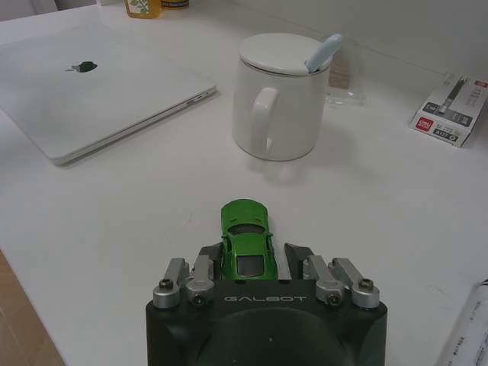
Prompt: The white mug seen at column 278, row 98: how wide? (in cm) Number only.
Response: 8.3

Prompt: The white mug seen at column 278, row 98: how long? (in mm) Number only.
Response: 119

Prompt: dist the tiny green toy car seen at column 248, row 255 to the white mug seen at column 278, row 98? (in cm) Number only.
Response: 13.3

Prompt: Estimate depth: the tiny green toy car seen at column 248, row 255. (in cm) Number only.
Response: 20.0

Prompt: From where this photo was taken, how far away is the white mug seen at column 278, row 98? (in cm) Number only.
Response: 25.1

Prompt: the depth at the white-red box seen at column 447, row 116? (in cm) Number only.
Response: 33.6

